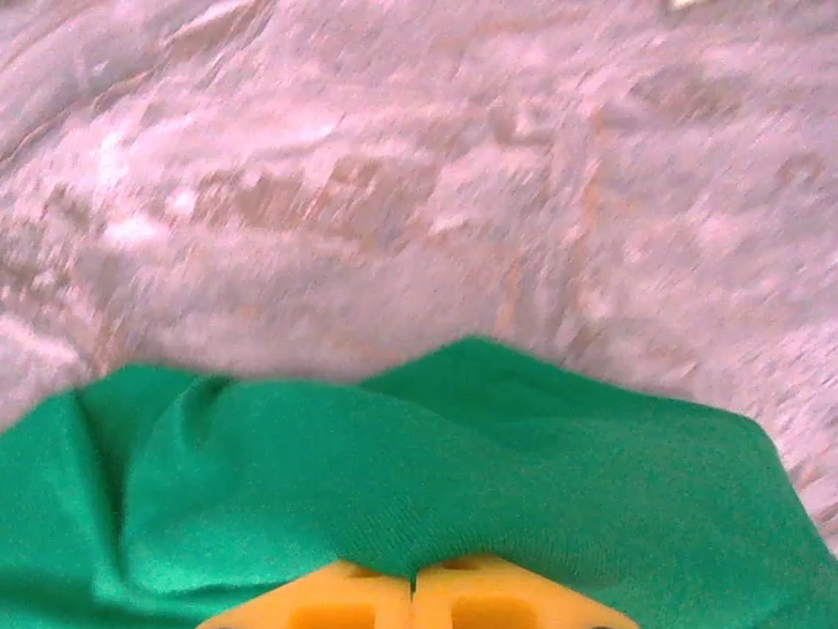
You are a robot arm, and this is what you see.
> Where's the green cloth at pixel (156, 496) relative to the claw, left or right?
left
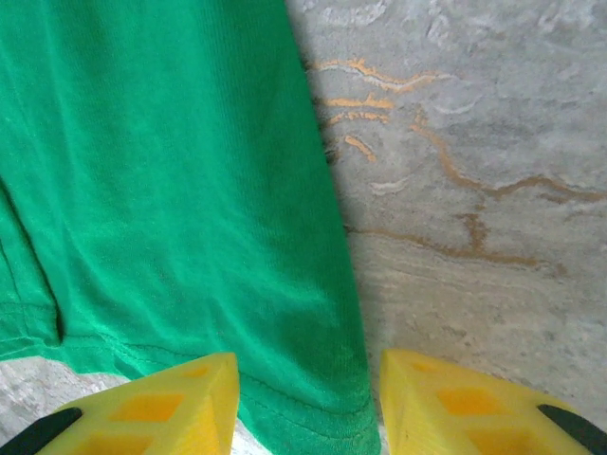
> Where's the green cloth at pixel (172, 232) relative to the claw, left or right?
left
